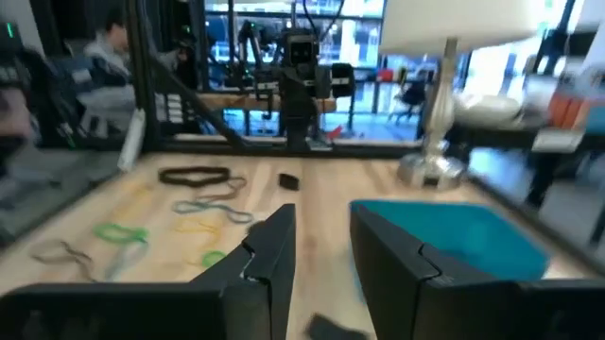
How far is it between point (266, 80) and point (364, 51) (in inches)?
164.01

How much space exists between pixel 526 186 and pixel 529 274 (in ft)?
6.403

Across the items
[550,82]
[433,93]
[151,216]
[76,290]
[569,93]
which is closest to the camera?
[76,290]

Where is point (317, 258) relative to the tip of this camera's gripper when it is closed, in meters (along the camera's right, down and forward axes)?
(0.010, 0.096, 0.280)

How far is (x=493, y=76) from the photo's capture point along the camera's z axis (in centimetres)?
392.2

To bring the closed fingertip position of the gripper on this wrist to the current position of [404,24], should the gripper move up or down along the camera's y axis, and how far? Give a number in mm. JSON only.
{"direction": "up", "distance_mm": 258}

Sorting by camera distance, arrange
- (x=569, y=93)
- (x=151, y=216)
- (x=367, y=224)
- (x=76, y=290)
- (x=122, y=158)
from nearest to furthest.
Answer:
(x=76, y=290), (x=367, y=224), (x=151, y=216), (x=122, y=158), (x=569, y=93)

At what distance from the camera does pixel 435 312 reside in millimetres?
56

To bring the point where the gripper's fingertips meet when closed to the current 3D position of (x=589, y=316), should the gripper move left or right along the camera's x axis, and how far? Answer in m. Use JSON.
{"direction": "right", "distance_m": 0.024}

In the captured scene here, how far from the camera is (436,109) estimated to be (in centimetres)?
59.9

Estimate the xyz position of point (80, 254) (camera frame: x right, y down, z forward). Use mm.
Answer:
(-271, 107, 375)

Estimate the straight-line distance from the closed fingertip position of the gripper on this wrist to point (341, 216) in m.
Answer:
0.391

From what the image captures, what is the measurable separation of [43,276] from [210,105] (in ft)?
4.793

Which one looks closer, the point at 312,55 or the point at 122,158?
the point at 312,55

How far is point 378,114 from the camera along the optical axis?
463.5cm

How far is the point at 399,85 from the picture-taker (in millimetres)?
4511

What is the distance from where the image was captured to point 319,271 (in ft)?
1.199

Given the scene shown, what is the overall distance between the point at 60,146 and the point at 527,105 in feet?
5.938

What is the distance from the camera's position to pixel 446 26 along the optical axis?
18.32 inches

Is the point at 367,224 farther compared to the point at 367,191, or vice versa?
the point at 367,191

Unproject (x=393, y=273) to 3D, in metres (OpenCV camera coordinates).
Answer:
(0.022, 0.025, 0.073)

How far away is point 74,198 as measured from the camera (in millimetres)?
501

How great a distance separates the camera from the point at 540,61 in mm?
3446

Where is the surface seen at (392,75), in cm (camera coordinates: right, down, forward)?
(131.4, -133.1, 441.0)

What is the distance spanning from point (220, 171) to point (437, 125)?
1.466 ft

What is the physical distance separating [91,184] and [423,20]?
25.17 inches
